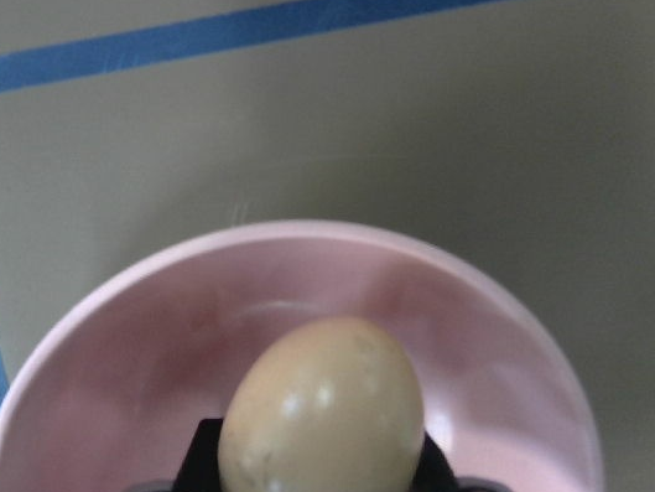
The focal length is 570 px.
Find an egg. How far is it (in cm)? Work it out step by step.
Location: (323, 433)
Endpoints: (223, 428), (422, 428)
Apparent span = 422 − 223 = 199 px
Actual span ≈ 4.3 cm
Depth = focal length × actual span ÷ apparent span = 570 × 4.3 ÷ 199 = 12.3 cm
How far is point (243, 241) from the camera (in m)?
0.152
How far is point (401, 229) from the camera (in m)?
0.170
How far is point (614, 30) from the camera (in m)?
0.165
